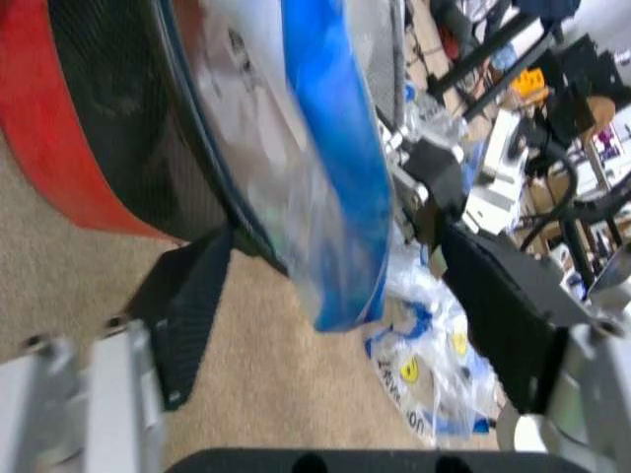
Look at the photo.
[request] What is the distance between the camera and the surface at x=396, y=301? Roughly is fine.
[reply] About 85 cm
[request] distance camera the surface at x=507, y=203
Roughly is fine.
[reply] About 23 cm
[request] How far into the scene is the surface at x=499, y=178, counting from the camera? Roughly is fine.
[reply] About 23 cm
